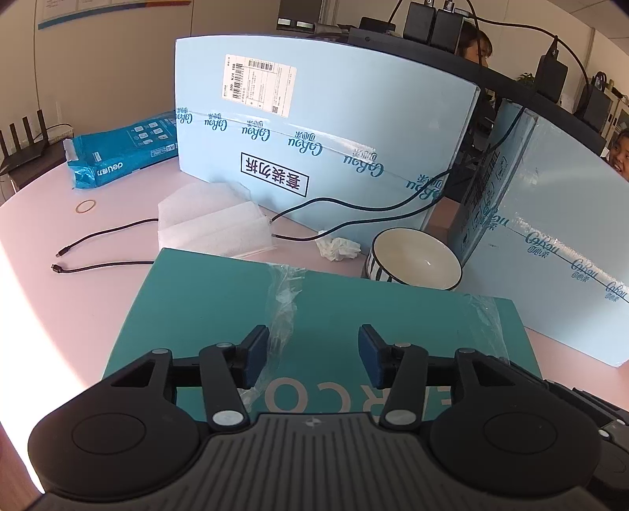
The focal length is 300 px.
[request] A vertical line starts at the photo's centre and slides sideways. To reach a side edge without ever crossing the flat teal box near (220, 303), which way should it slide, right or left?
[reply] right
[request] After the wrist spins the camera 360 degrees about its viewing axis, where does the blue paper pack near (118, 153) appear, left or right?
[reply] left
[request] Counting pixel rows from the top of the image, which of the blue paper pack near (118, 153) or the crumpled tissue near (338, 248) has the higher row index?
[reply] the crumpled tissue
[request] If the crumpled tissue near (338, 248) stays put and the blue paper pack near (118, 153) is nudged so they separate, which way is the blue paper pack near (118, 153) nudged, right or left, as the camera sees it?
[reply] left
